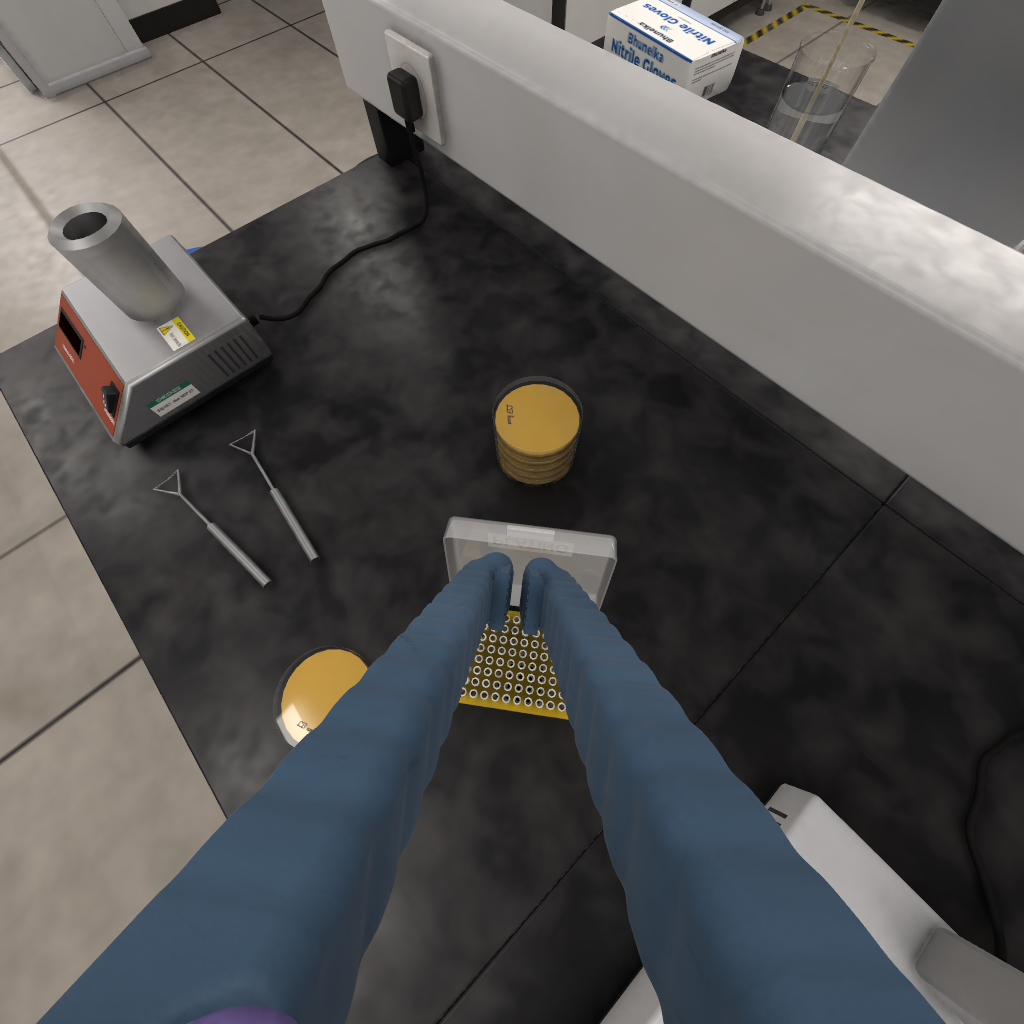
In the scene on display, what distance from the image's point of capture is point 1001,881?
0.334 m

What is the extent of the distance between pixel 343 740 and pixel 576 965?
389mm

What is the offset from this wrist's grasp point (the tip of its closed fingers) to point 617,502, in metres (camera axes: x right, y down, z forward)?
(0.112, -0.066, 0.167)

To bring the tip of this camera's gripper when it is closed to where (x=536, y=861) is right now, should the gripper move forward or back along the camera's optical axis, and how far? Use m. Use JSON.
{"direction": "forward", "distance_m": 0.048}

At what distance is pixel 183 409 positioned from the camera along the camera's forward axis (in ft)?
1.663

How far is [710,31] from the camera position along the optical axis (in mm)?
713

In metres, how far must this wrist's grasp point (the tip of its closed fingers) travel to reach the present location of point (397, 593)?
0.182

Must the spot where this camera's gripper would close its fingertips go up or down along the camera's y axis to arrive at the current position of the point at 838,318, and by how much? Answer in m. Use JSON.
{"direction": "up", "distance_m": 0.205}

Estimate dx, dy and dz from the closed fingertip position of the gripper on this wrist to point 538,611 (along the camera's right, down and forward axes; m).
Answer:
(0.013, 0.007, -0.033)

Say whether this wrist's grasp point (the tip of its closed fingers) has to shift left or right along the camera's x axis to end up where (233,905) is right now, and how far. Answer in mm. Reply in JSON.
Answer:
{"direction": "left", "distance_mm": 37}

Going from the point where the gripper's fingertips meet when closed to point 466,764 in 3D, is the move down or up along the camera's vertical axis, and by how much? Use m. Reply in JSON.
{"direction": "down", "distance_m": 0.167}

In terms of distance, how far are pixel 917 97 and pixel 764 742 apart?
70.4cm

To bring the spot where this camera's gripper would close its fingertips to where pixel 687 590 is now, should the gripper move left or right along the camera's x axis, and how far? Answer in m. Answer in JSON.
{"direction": "right", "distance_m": 0.173}

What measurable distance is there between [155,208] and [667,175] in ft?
8.929

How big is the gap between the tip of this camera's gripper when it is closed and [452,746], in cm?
18.3

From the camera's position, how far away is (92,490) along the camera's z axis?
48.7 centimetres

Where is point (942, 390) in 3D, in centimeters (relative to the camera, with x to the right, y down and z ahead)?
(31.2, -8.8, 30.8)

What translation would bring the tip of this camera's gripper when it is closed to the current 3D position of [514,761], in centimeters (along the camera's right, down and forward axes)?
(-0.1, 16.4, 7.6)

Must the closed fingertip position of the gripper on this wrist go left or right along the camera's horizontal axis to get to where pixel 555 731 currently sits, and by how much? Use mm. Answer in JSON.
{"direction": "right", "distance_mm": 36}

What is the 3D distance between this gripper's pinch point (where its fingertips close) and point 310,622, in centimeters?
24.6
